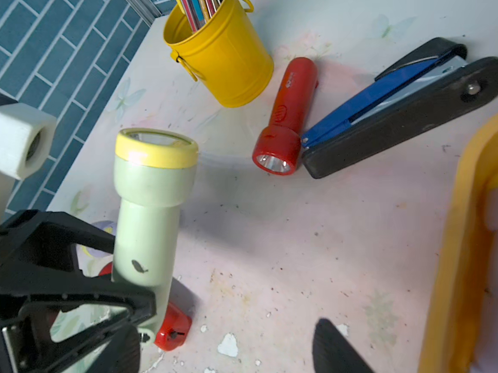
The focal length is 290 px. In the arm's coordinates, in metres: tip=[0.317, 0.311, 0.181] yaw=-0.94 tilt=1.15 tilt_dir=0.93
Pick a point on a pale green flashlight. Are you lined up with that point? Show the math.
Pale green flashlight: pixel (155, 160)
Spot straight below the gripper: (347, 358)
Gap right in the picture ≈ -0.043 m
Gap up in the picture ≈ 0.081 m
Picture right, in the arm's axes = (cos(yaw), sin(yaw)) = (cos(-0.94), sin(-0.94)) = (0.590, -0.808)
Picture up, in the arm's axes = (-sin(yaw), cos(yaw)) = (0.808, 0.590)
Move = gap right · picture right + gap up · picture up = -0.043 · (0.590, -0.808) + 0.081 · (0.808, 0.590) = (0.040, 0.083) m
Target = tip + move = (0.317, 0.311) + (0.040, 0.083) = (0.357, 0.394) m
Length of the move = √(0.040² + 0.083²) = 0.092 m
Lined up (within 0.02 m)? 0.092 ≥ 0.02, so no
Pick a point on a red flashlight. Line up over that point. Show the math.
Red flashlight: pixel (275, 154)
Spot straight below the gripper: (347, 358)
Gap right in the picture ≈ -0.019 m
Gap up in the picture ≈ 0.154 m
Picture right, in the arm's axes = (cos(yaw), sin(yaw)) = (cos(-0.94), sin(-0.94)) = (0.590, -0.808)
Picture up, in the arm's axes = (-sin(yaw), cos(yaw)) = (0.808, 0.590)
Move = gap right · picture right + gap up · picture up = -0.019 · (0.590, -0.808) + 0.154 · (0.808, 0.590) = (0.113, 0.106) m
Target = tip + move = (0.317, 0.311) + (0.113, 0.106) = (0.430, 0.417) m
Length of the move = √(0.113² + 0.106²) = 0.155 m
Lined up before moving (within 0.02 m)? 0.155 ≥ 0.02, so no
